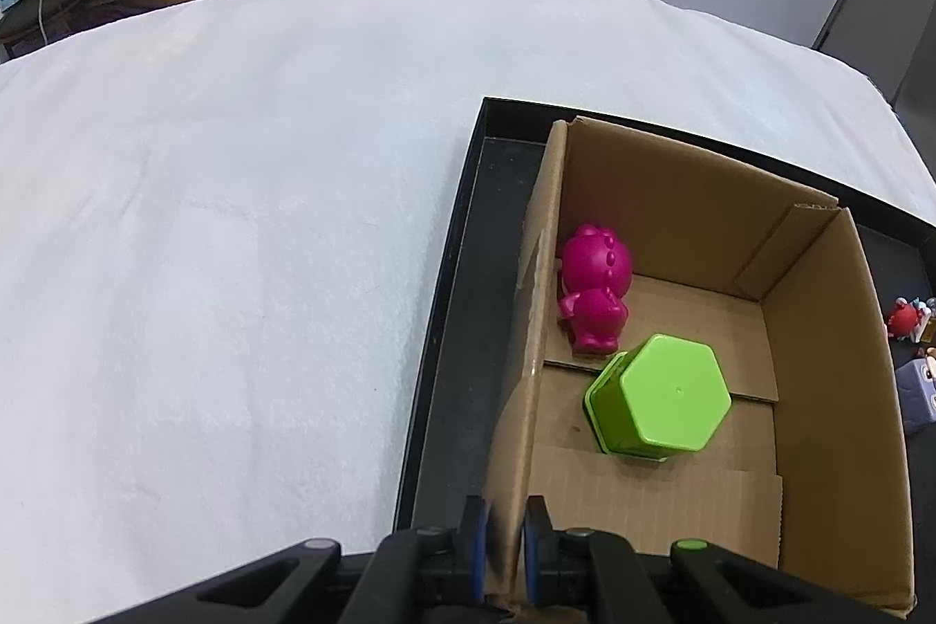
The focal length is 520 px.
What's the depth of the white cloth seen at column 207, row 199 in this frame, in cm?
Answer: Approximately 29.0 centimetres.
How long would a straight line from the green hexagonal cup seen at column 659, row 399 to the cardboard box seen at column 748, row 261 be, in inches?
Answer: Around 4.4 inches.
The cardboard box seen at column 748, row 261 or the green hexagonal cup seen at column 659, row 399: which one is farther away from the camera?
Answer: I think the cardboard box.
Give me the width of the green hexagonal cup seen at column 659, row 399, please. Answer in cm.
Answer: 6.0 centimetres wide.
